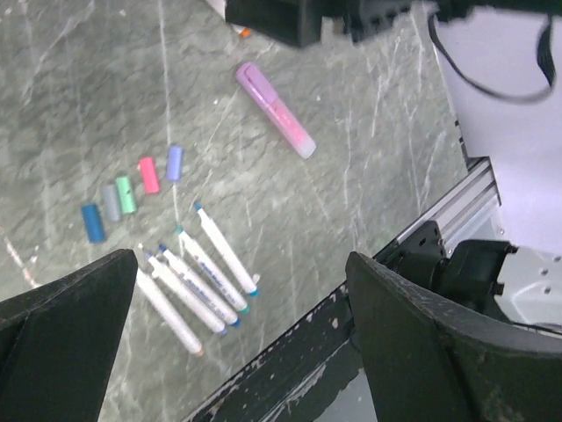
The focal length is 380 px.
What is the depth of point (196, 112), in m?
0.357
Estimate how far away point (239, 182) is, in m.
0.383
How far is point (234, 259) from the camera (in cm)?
37.3
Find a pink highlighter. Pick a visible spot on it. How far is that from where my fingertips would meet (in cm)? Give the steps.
Where the fingertips would meet: pixel (240, 258), depth ≈ 14.9 cm
Pink highlighter: pixel (284, 124), depth ≈ 39.7 cm
Forward = object depth − fingertip depth = 39.7 − 14.9 = 24.8 cm
Right of the fingertips ≈ 3.5 cm
Down from the fingertips ≈ -11.0 cm
Straight-line distance = √(forward² + right² + down²) = √(24.8² + 3.5² + (-11.0)²) = 27.4 cm
